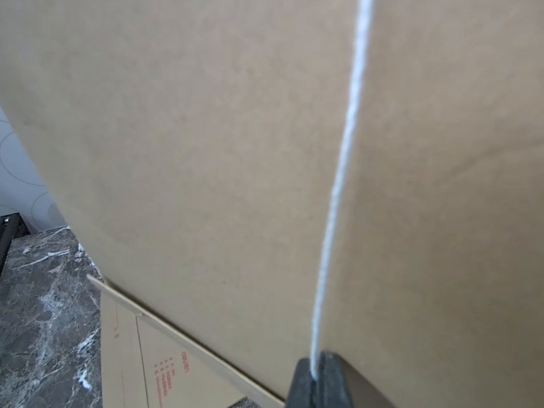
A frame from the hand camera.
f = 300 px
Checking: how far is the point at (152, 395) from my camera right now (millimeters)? Around 351 mm
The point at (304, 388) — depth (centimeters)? Around 7.7 cm
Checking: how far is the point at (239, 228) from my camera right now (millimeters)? Around 82 mm
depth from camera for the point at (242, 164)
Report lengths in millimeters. Around 70 mm
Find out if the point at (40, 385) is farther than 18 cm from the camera Yes
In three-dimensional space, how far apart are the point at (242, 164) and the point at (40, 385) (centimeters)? Around 43.6 cm
